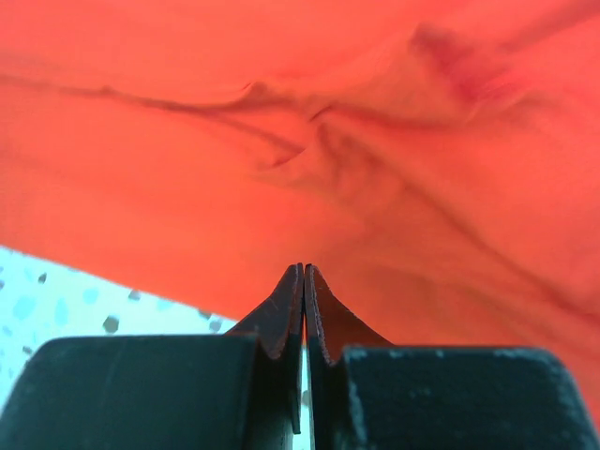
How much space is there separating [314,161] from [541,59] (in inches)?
4.29

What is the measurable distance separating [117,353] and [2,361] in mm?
354

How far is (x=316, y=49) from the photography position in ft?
0.604

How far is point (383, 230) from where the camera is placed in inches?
7.23

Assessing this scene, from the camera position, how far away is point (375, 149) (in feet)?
0.558

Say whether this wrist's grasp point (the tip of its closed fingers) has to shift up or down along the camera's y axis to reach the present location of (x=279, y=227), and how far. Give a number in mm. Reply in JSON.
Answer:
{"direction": "up", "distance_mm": 20}

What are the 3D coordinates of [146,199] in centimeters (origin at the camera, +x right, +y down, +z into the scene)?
(-9.9, -2.0, 22.7)

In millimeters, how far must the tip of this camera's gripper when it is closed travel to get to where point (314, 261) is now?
51

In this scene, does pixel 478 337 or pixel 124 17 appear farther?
pixel 124 17

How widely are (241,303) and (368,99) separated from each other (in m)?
0.134

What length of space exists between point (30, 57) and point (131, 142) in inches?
3.58

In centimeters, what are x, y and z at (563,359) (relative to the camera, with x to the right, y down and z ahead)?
(12.0, 6.0, 17.1)

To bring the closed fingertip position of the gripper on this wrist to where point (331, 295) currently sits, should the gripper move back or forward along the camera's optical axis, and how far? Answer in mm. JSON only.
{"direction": "back", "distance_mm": 38}

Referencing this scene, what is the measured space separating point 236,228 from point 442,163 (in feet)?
0.379

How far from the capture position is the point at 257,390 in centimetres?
4.2

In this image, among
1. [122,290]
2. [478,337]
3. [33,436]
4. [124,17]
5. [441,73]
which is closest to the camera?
[33,436]

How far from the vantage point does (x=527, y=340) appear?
0.172 meters

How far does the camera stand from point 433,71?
0.158 meters

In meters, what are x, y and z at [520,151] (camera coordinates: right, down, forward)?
(0.097, -0.036, 0.167)

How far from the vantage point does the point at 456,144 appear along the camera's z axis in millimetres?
164

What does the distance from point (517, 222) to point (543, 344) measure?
0.058 meters

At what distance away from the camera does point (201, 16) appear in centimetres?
19.7

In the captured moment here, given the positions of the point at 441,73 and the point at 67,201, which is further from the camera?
the point at 67,201

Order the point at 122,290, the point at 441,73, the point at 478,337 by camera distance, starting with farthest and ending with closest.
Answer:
the point at 122,290 → the point at 478,337 → the point at 441,73

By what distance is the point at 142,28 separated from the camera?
20.8cm

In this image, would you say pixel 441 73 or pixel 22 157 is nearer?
pixel 441 73

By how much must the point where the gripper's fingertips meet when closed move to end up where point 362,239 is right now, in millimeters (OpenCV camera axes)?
(29, -13, 39)
